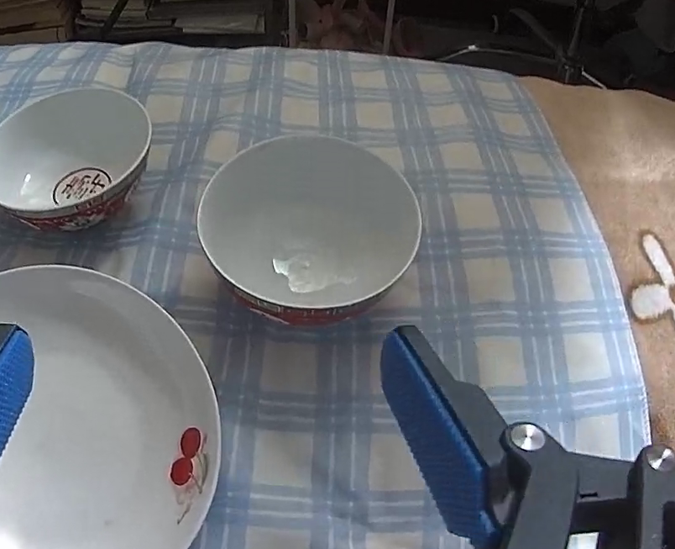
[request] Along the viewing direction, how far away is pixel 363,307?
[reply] The depth is 24.4 centimeters.
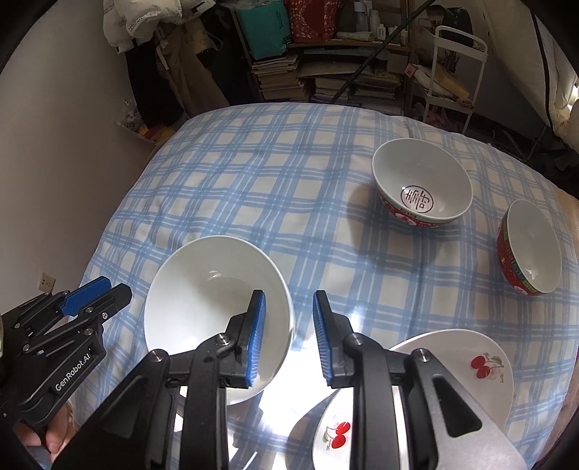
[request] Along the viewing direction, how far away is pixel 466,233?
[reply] The depth is 18.9 centimeters.
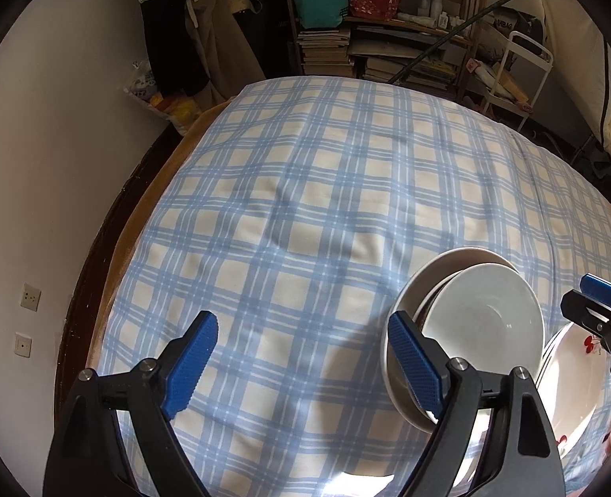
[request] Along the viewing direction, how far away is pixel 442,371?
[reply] The depth is 6.6 centimeters.
